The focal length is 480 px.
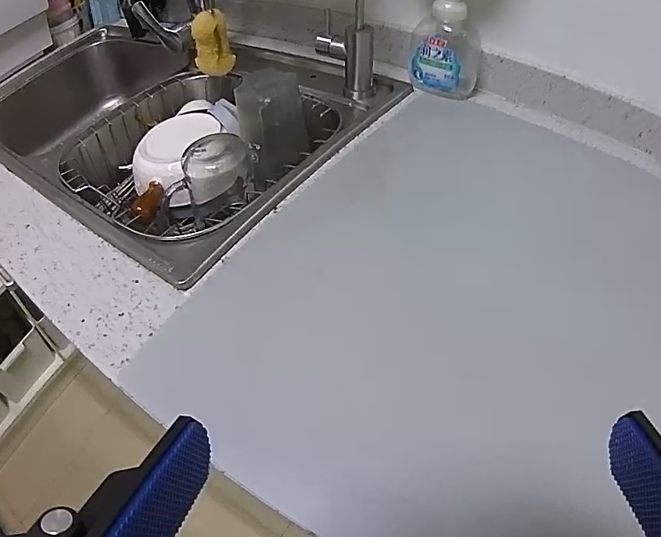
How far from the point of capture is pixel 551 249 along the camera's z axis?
1.281 ft

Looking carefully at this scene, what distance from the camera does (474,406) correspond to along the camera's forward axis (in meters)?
0.300

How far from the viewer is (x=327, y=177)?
0.470 m

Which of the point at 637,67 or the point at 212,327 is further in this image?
the point at 637,67

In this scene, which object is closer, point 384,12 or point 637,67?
point 637,67

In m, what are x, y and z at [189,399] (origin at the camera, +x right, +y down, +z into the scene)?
(-0.100, 0.090, 0.317)

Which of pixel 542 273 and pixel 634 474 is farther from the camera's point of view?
pixel 542 273

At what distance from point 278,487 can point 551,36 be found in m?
0.548

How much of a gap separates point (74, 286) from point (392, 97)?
0.415 meters

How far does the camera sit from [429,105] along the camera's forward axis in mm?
559

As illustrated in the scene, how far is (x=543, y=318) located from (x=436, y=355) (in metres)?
0.094

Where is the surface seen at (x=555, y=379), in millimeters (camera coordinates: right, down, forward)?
(159, 79, 308)

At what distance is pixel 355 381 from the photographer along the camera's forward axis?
0.320 metres

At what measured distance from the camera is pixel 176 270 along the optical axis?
0.390 m

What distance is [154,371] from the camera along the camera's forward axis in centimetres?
33.3

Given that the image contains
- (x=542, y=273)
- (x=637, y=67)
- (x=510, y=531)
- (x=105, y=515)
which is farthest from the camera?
(x=637, y=67)

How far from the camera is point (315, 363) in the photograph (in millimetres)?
331

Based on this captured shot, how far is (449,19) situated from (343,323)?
0.390 m

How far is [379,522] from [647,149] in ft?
1.697

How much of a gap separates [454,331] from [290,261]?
0.144m

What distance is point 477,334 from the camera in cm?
33.9

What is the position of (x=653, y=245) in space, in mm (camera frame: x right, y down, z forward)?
(310, -25, 389)

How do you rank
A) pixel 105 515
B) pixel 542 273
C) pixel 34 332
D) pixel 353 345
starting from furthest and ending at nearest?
pixel 34 332
pixel 542 273
pixel 353 345
pixel 105 515
